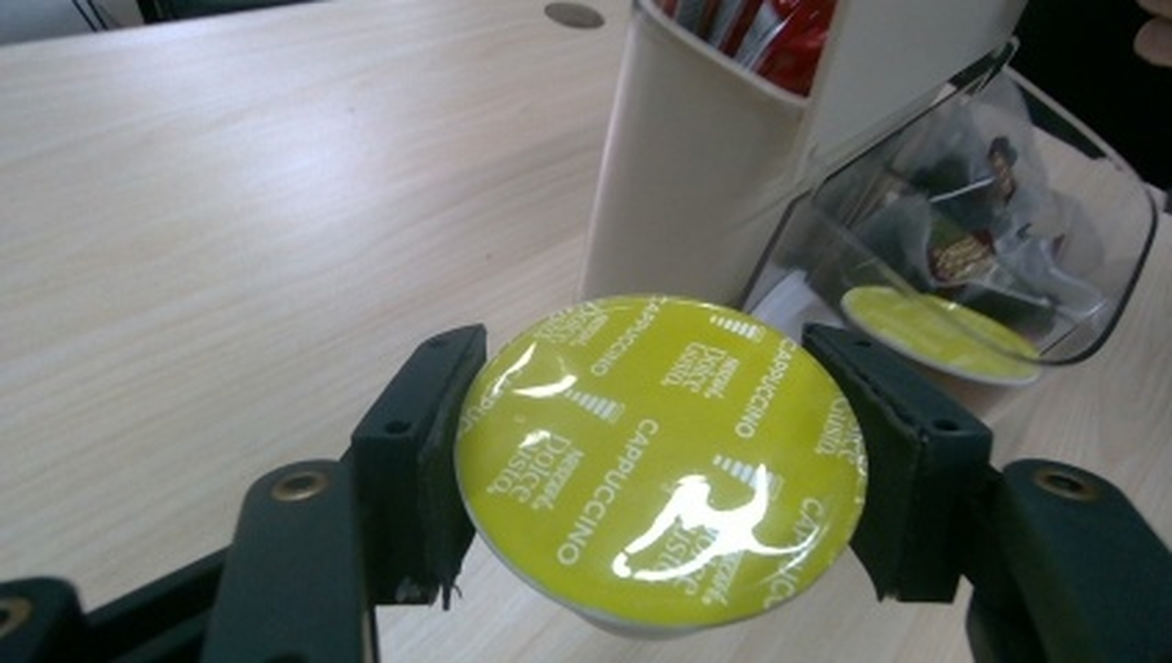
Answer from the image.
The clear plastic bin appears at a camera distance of 207 millimetres.
